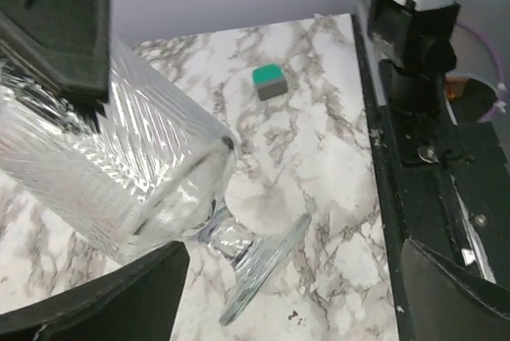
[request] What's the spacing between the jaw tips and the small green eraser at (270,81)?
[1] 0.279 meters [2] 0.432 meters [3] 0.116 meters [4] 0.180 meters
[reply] [2] 0.432 meters
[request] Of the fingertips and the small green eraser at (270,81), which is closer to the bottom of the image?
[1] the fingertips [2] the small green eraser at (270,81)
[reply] [1] the fingertips
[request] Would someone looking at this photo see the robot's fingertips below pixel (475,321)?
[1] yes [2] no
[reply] [2] no
